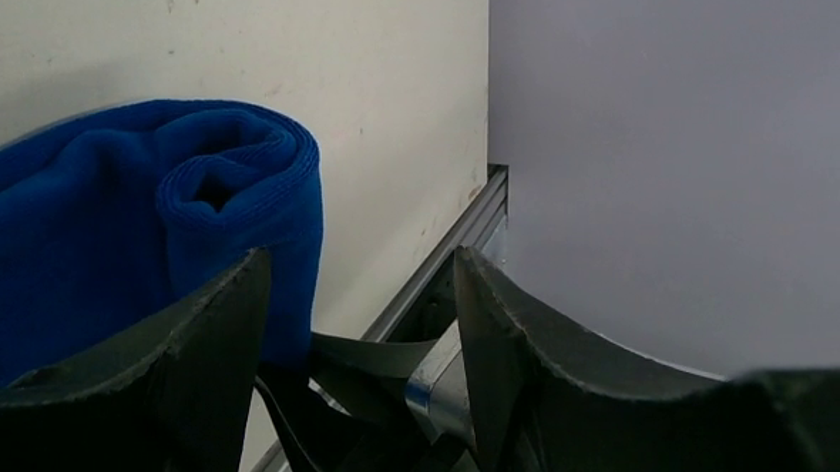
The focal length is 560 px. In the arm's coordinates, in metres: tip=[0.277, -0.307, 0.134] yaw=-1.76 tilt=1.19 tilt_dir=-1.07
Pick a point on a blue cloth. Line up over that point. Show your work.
Blue cloth: pixel (79, 230)
Where the gripper would land: (67, 191)
Error right in the picture: about -0.017 m (measured in the arm's xy plane; from this camera angle, the point appears right of the landing spot)
Error up in the picture: about -0.004 m
Picture right, in the arm's axes = (cos(yaw), sin(yaw)) = (cos(-1.76), sin(-1.76)) = (-0.188, -0.982)
Picture up, in the arm's axes = (-sin(yaw), cos(yaw)) = (0.982, -0.188)
Move = error right * picture right + error up * picture up = -0.017 * (-0.188, -0.982) + (-0.004) * (0.982, -0.188) = (-0.001, 0.017) m
Goal = tip + move = (0.277, -0.307) + (-0.001, 0.017) = (0.276, -0.290) m
Length of the move = sqrt((-0.001)^2 + 0.017^2) = 0.017 m
Lined up before the move (within 0.02 m)? 0.017 < 0.02, so yes
